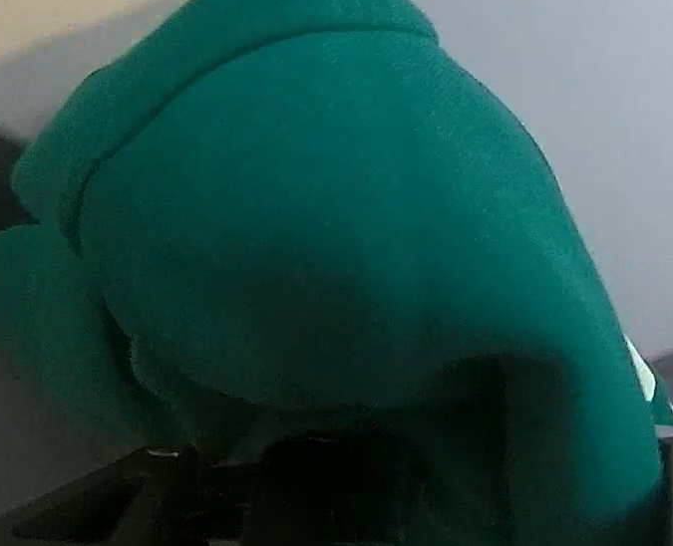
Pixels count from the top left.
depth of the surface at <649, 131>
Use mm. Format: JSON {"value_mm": 1546}
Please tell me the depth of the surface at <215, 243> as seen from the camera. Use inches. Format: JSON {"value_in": 3.3}
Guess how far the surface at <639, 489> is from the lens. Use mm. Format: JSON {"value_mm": 87}
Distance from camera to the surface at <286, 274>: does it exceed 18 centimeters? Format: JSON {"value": false}
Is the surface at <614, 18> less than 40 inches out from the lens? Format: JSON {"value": false}
